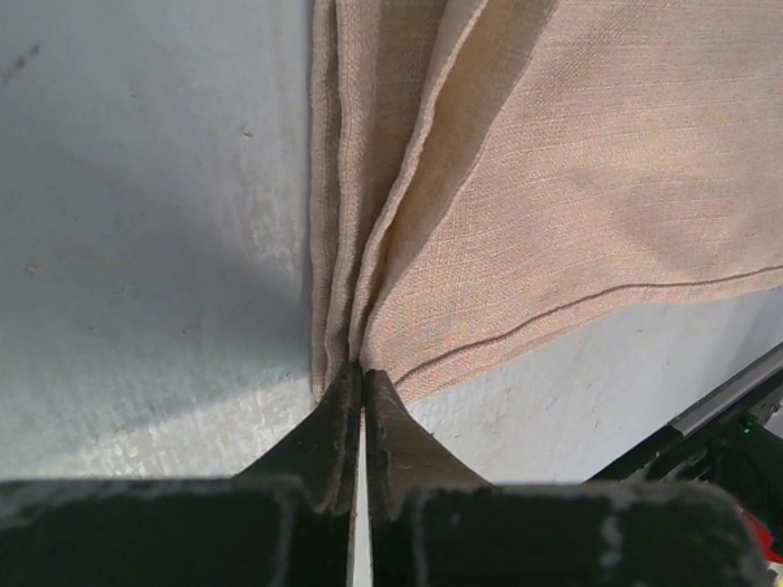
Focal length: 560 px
> Is the cloth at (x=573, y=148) left or right of the gripper, and by how much?
59 mm right.
> How far does the hand have to reach forward to get level with the cloth?
56 mm.
